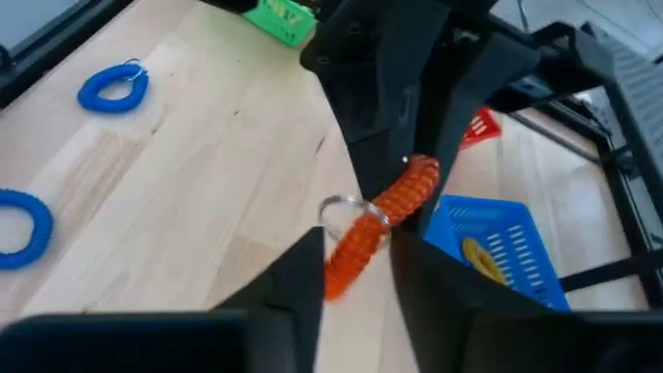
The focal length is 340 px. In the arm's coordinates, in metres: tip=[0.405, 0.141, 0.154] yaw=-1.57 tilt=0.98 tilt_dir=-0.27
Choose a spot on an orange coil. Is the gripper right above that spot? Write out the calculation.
Orange coil: pixel (408, 193)
Spot straight below the gripper: (258, 326)
Gap right in the image ≈ 0.011 m
Gap up in the image ≈ 0.013 m
Image right, in the arm's axes = (cos(yaw), sin(yaw)) = (cos(-1.57), sin(-1.57)) = (0.001, -1.000)
Image up, in the arm's axes = (-sin(yaw), cos(yaw)) = (1.000, 0.001)
Move = gap right · image right + gap up · image up = 0.011 · (0.001, -1.000) + 0.013 · (1.000, 0.001) = (0.013, -0.011) m
Goal = tip + move = (0.405, 0.141) + (0.013, -0.011) = (0.418, 0.130) m
Length of the move = √(0.013² + (-0.011)²) = 0.017 m
Lined up (within 0.02 m)? 0.017 < 0.02, so yes
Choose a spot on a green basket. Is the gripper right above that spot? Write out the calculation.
Green basket: pixel (270, 20)
Spot straight below the gripper: (258, 326)
Gap right in the image ≈ -0.030 m (measured in the arm's xy plane; from this camera angle, the point appears right of the landing spot)
Gap up in the image ≈ 0.321 m
Image right, in the arm's axes = (cos(yaw), sin(yaw)) = (cos(-1.57), sin(-1.57)) = (0.001, -1.000)
Image up, in the arm's axes = (-sin(yaw), cos(yaw)) = (1.000, 0.001)
Move = gap right · image right + gap up · image up = -0.030 · (0.001, -1.000) + 0.321 · (1.000, 0.001) = (0.321, 0.030) m
Goal = tip + move = (0.405, 0.141) + (0.321, 0.030) = (0.726, 0.171) m
Length of the move = √(0.321² + 0.030²) = 0.322 m
Lined up (within 0.02 m)? 0.322 ≥ 0.02, so no
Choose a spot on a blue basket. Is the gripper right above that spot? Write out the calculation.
Blue basket: pixel (489, 221)
Spot straight below the gripper: (258, 326)
Gap right in the image ≈ 0.223 m
Gap up in the image ≈ 0.113 m
Image right, in the arm's axes = (cos(yaw), sin(yaw)) = (cos(-1.57), sin(-1.57)) = (0.001, -1.000)
Image up, in the arm's axes = (-sin(yaw), cos(yaw)) = (1.000, 0.001)
Move = gap right · image right + gap up · image up = 0.223 · (0.001, -1.000) + 0.113 · (1.000, 0.001) = (0.113, -0.223) m
Goal = tip + move = (0.405, 0.141) + (0.113, -0.223) = (0.518, -0.082) m
Length of the move = √(0.113² + (-0.223)²) = 0.250 m
Lined up (within 0.02 m)? 0.250 ≥ 0.02, so no
